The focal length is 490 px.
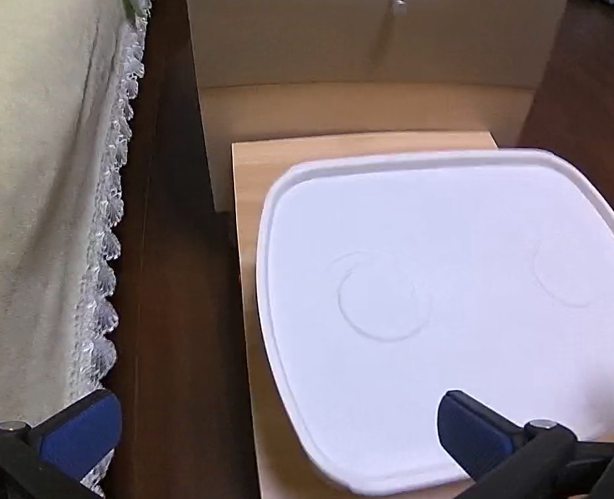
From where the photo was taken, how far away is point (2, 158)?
11.76 inches

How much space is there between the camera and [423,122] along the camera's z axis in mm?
554

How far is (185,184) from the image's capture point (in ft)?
2.650

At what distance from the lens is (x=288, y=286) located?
309 millimetres

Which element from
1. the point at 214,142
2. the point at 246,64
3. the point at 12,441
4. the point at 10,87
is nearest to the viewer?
the point at 12,441

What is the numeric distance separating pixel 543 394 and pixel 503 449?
20.3cm

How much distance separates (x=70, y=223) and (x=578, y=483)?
483 millimetres

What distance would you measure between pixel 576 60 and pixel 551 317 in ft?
4.217

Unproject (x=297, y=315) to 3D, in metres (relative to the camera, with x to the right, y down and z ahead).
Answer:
(-0.006, 0.040, 0.297)

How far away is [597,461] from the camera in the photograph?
80 millimetres

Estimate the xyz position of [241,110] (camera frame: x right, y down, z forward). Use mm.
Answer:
(-70, -151, 517)

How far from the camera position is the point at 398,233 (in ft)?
1.095

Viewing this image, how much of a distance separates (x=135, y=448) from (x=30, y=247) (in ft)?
0.995

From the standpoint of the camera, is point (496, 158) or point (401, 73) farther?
point (401, 73)

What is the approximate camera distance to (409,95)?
1.712 feet

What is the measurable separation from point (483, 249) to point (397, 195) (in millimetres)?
74

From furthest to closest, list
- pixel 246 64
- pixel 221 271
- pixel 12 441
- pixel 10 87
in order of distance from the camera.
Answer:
pixel 221 271
pixel 246 64
pixel 10 87
pixel 12 441

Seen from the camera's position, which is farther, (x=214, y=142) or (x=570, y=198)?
(x=214, y=142)

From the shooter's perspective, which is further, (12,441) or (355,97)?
(355,97)

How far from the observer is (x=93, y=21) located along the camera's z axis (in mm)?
523

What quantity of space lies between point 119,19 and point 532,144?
2.676 feet

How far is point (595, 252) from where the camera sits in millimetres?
333

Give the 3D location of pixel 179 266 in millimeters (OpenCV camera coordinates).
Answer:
(-184, 23, 698)
